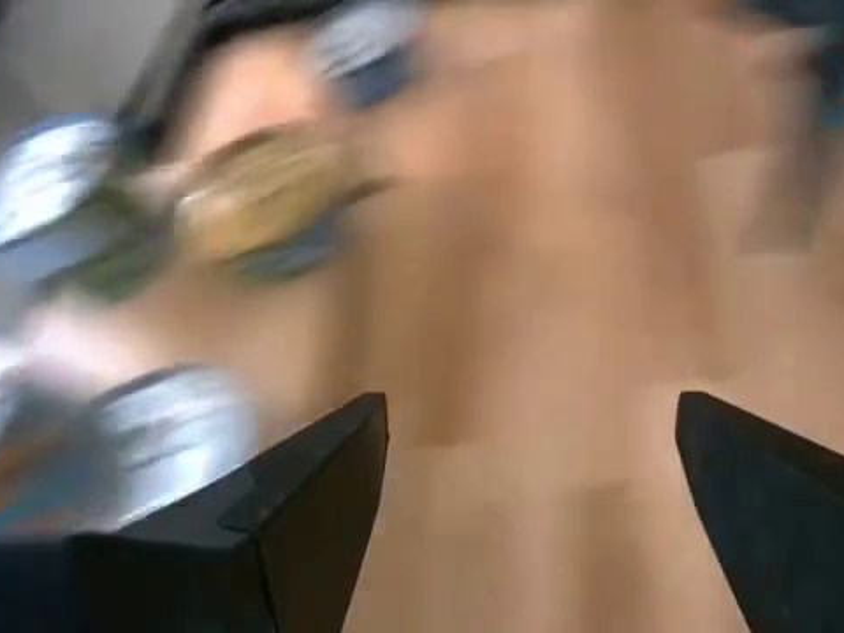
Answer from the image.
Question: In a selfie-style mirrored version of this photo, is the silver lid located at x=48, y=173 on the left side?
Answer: No.

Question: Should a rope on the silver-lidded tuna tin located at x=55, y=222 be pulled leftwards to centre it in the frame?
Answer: No.

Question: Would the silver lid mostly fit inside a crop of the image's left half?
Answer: Yes.

